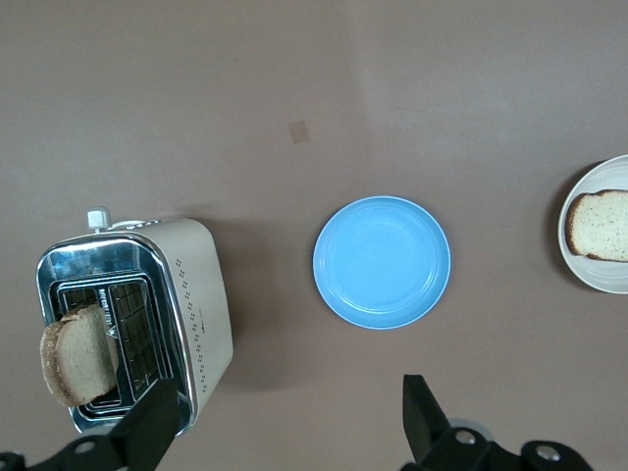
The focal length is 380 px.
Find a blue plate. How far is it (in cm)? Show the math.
Location: (383, 257)
Edge pixels: (313, 262), (449, 262)
Apparent span = 449 − 313 = 136 px
Real span ≈ 20.0 cm
Depth = focal length × real span / apparent span = 380 × 20.0 / 136 = 55.9 cm
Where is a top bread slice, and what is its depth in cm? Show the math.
Location: (596, 230)
Edge pixels: (596, 192), (596, 259)
Apparent span = 259 − 192 = 67 px
Real span ≈ 9.7 cm
Depth = focal length × real span / apparent span = 380 × 9.7 / 67 = 55.0 cm
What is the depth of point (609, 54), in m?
0.52
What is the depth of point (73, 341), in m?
0.39
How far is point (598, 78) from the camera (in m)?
0.53
